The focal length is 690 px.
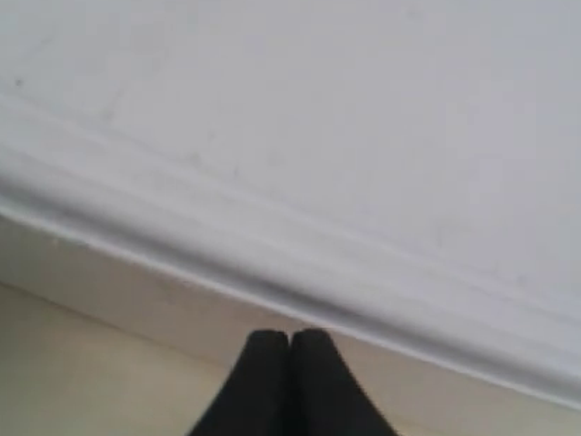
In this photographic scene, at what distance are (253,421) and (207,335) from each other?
0.07 meters

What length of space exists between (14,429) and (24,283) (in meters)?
0.03

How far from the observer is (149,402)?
0.529 ft

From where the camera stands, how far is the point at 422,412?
176mm

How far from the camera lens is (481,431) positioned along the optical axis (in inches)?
7.15

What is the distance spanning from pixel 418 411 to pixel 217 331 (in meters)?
0.06

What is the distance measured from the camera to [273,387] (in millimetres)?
95

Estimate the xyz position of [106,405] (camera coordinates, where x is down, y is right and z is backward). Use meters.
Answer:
(0.042, -0.041, -0.158)

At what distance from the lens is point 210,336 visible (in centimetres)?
16.0

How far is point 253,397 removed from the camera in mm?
92

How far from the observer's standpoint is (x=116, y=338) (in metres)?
0.17

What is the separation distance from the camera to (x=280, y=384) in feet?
0.32

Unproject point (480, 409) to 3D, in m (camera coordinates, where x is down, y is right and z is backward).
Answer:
(0.049, 0.048, -0.179)

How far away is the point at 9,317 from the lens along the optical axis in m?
0.16

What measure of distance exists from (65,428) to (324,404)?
8.5 centimetres

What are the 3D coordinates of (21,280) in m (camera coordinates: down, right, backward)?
(0.014, -0.061, -0.157)
